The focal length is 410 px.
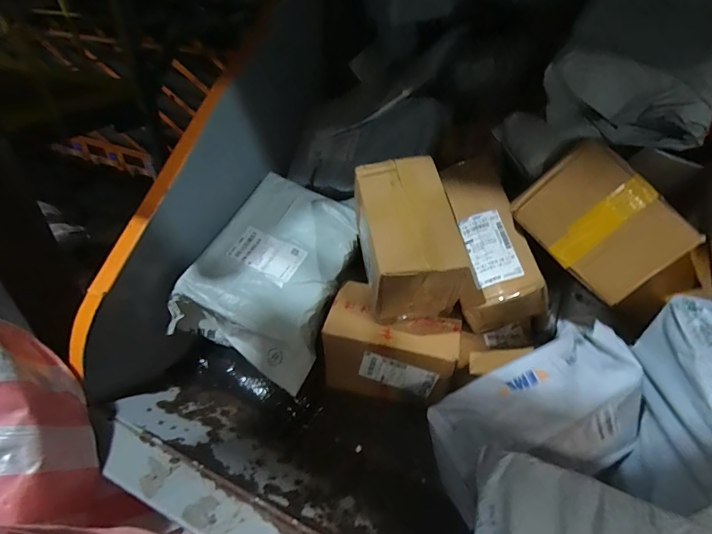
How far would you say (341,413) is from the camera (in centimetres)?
73.1

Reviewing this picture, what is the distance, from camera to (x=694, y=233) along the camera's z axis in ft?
1.814

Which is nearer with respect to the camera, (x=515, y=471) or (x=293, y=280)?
(x=515, y=471)

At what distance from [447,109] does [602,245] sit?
41.0cm

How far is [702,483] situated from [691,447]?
0.041 m

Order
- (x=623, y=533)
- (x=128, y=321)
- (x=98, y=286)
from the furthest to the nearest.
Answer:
1. (x=128, y=321)
2. (x=98, y=286)
3. (x=623, y=533)

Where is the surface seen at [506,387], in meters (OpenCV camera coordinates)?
(0.208, 0.167, 0.570)

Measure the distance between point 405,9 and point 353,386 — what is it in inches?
29.69

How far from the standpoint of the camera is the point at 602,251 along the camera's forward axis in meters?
0.607

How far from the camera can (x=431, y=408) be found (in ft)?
1.875

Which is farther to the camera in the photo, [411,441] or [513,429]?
[411,441]

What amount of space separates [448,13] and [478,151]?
31.5 centimetres

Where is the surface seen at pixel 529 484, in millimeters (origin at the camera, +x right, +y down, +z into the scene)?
(166, 207, 395)

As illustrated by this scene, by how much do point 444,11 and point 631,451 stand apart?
0.852m

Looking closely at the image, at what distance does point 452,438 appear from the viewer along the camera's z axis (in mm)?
537

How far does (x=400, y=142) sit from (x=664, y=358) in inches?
22.50

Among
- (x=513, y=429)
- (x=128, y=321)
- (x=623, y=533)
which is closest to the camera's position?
(x=623, y=533)

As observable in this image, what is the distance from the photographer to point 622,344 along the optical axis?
1.868ft

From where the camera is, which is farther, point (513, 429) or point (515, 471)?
point (513, 429)

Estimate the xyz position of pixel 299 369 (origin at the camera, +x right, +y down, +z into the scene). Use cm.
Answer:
(-9.2, 16.7, 67.5)

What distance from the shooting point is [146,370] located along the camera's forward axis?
743 millimetres

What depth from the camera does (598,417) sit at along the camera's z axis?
21.31 inches

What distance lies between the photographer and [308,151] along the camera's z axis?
2.834ft
